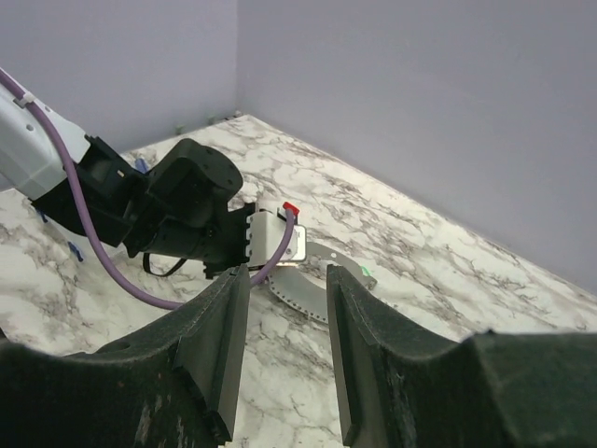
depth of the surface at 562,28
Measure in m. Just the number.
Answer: 0.525
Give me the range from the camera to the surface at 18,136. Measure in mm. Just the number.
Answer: 277
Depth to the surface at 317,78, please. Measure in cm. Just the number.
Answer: 84.3
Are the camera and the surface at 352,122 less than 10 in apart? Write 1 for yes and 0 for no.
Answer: 0
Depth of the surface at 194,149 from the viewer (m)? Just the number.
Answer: 0.332
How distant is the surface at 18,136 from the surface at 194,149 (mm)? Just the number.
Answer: 132
